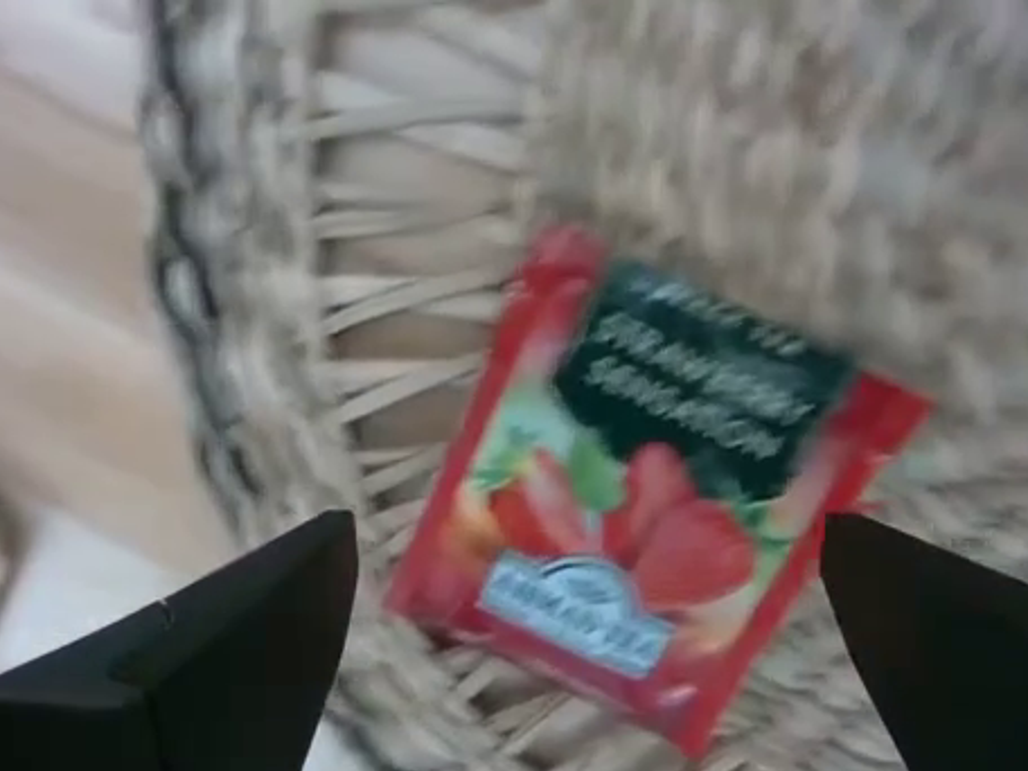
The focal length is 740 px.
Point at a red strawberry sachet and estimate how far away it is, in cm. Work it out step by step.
Position in the image: (670, 436)
Opposite edges: (559, 678), (738, 309)
Size in the image = √((738 − 559)² + (678 − 309)²) = 410 px
True size ≈ 7.3 cm
Distance = focal length × true size ÷ size in the image = 740 × 7.3 ÷ 410 = 13.2 cm
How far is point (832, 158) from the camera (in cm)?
10.9
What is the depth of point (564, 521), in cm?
12.6
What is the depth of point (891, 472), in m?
0.120
